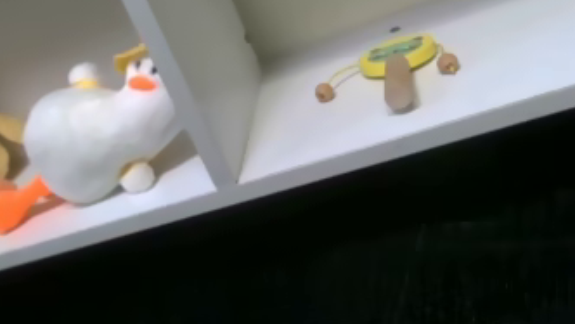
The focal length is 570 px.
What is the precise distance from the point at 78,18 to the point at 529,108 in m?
0.329

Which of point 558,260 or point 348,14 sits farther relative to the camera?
point 348,14

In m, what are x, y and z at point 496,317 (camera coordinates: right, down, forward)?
(0.105, 0.079, 0.297)

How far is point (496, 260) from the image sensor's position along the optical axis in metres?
0.328

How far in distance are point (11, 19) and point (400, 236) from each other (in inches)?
13.40

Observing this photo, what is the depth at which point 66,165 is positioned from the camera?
1.142 feet

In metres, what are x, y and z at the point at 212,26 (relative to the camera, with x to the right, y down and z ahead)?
(-0.050, -0.090, 0.371)

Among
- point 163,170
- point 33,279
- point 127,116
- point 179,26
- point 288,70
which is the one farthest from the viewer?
point 33,279

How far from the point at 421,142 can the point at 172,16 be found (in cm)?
15.0

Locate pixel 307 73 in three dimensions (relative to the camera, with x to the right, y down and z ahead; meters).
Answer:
(0.014, -0.067, 0.429)

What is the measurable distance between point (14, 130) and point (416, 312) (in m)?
0.356

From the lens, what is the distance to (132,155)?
34.9 centimetres

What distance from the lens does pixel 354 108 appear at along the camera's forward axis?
35.1 centimetres

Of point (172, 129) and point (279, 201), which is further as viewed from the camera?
point (279, 201)

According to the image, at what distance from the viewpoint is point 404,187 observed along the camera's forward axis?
408mm

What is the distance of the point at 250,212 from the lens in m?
0.458

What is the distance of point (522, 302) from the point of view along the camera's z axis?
0.300m

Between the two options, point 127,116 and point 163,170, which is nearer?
point 127,116

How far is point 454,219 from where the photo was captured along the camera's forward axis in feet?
1.200

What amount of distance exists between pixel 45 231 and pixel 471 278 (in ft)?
0.863

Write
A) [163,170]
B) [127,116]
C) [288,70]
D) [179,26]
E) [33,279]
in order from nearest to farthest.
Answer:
[179,26]
[127,116]
[163,170]
[288,70]
[33,279]

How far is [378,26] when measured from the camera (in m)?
0.456

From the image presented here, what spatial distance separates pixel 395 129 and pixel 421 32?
13.7 centimetres
